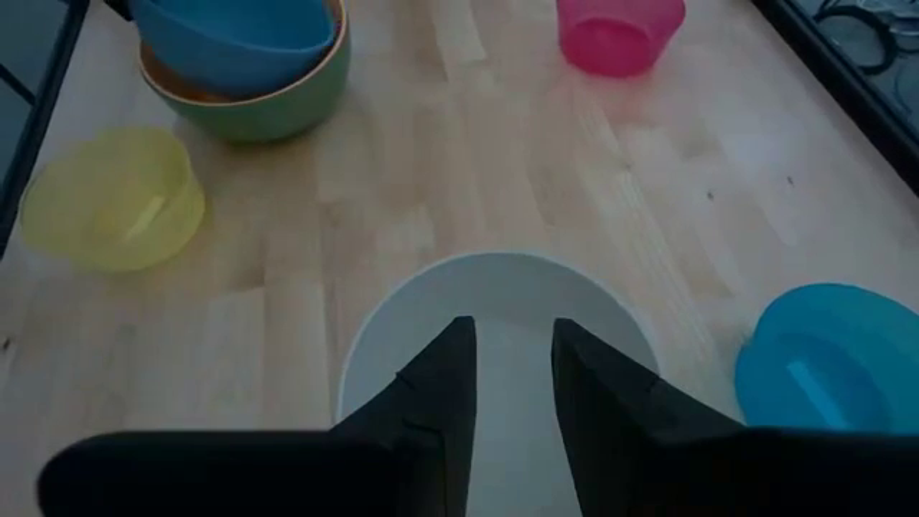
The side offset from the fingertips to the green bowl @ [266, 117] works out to 16.6 centimetres to the left.
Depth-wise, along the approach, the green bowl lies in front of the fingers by 28.7 centimetres.
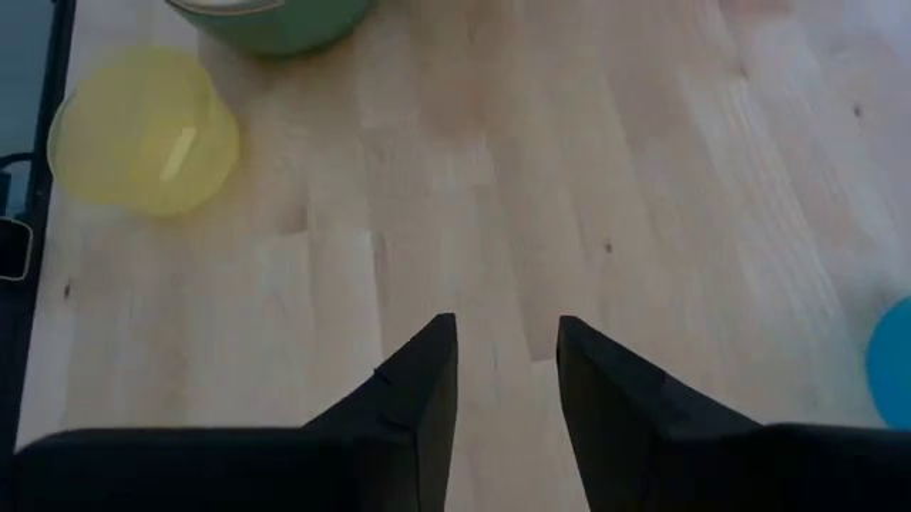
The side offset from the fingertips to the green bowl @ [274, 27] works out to 13.0 centimetres to the left.
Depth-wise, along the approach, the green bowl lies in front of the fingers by 23.2 centimetres.
